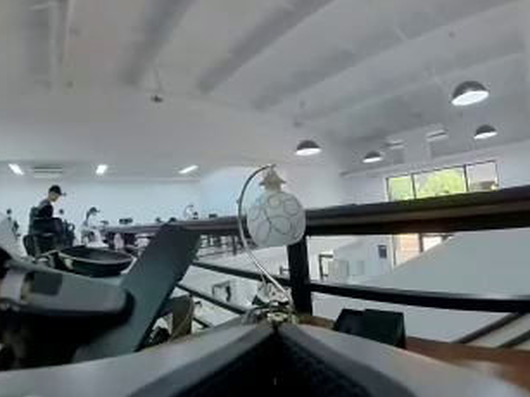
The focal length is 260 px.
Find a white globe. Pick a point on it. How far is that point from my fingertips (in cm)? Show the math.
Where the fingertips would meet: pixel (264, 322), depth ≈ 10.7 cm
White globe: pixel (277, 216), depth ≈ 57.5 cm
Ahead = object depth - fingertip depth = 57.5 - 10.7 = 46.8 cm
Right of the fingertips ≈ 0.0 cm
Down from the fingertips ≈ -1.5 cm
Total distance = √(ahead² + right² + down²) = √(46.8² + 0.0² + (-1.5)²) = 46.8 cm
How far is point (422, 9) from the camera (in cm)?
335.4
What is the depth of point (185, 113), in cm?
547.4
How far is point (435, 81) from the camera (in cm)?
504.3
